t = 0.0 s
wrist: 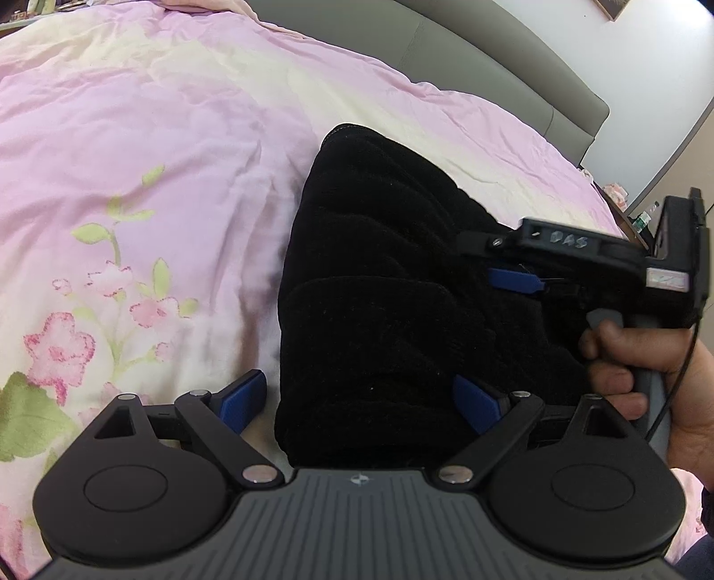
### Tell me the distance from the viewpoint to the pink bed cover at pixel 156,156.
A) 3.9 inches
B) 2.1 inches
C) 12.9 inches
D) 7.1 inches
D

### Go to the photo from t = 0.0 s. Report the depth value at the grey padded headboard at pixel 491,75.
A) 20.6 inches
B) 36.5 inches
B

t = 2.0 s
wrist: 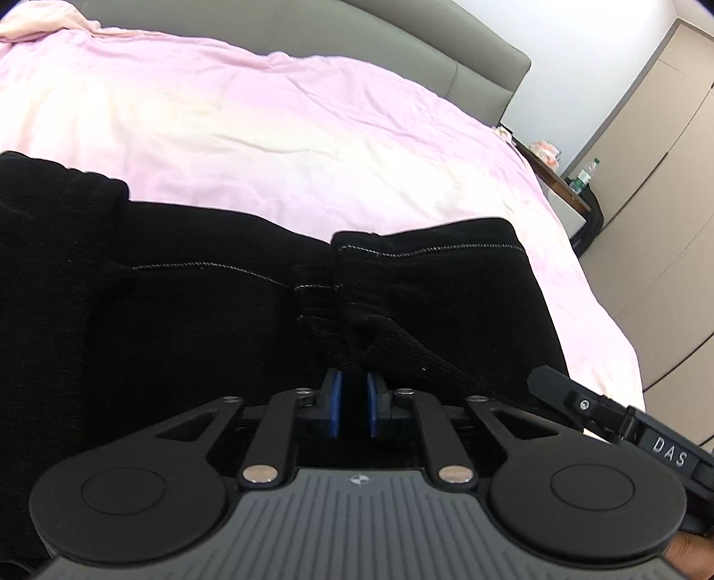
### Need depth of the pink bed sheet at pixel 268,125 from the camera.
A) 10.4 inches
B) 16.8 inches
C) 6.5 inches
B

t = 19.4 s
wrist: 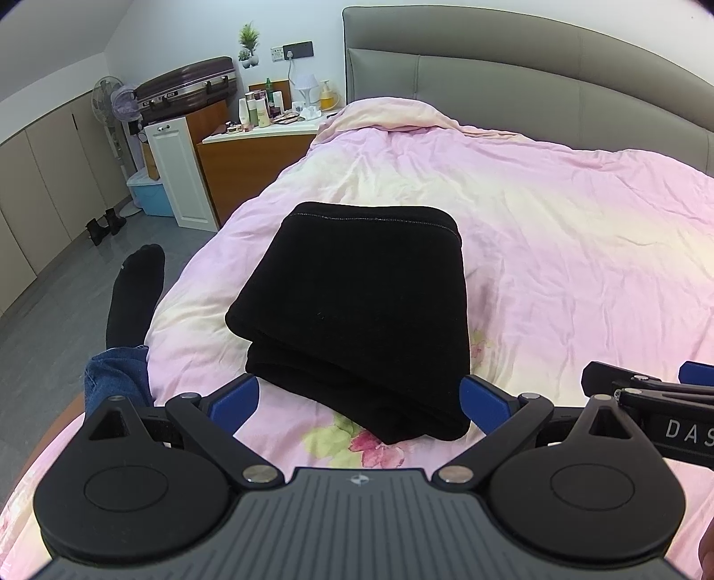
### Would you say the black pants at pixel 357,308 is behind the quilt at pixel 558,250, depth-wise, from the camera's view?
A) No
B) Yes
A

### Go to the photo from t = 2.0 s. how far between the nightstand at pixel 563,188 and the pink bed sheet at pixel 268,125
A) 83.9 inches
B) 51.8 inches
B

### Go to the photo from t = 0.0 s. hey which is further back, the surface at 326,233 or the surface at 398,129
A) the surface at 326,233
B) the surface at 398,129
B

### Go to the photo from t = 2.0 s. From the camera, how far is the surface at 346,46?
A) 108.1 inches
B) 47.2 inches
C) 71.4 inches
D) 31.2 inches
D

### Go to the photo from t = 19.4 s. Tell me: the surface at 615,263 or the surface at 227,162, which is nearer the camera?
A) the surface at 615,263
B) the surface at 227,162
A

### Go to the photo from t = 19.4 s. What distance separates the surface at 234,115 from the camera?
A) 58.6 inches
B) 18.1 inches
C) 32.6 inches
A

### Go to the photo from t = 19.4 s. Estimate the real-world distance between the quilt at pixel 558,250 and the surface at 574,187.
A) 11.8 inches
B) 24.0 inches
A

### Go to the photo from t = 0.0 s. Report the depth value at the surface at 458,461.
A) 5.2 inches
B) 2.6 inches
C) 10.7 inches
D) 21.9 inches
B

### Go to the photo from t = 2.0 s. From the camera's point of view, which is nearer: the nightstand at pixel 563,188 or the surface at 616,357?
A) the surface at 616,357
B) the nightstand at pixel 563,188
A

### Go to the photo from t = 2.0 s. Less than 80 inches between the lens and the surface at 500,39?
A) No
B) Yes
B

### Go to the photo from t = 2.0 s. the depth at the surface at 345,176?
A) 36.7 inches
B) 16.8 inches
B

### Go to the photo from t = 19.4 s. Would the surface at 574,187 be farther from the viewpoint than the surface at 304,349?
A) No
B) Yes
B

